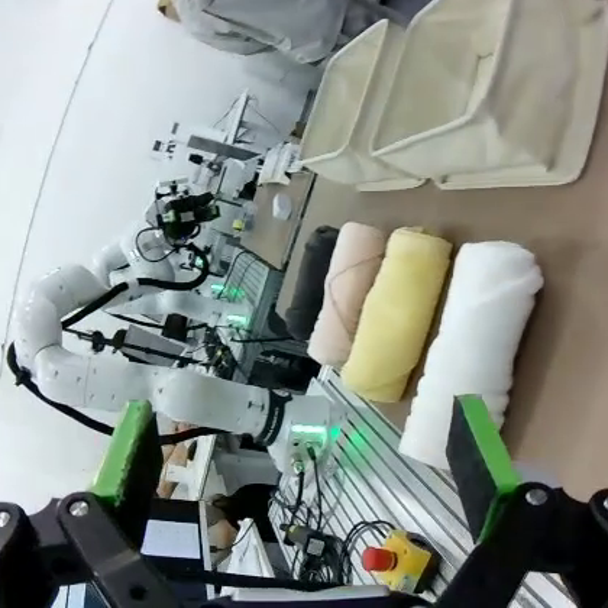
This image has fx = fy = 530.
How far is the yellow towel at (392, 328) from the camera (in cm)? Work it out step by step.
Actual size ≈ 20.7 cm
Edge pixels: (370, 398), (424, 234)
Apparent size = √((424 − 370)² + (398 − 234)²) = 173 px
Depth = focal length × actual size / apparent size = 530 × 20.7 / 173 = 63.4 cm
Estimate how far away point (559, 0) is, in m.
0.438
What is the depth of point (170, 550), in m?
1.173
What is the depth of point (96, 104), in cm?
430.8
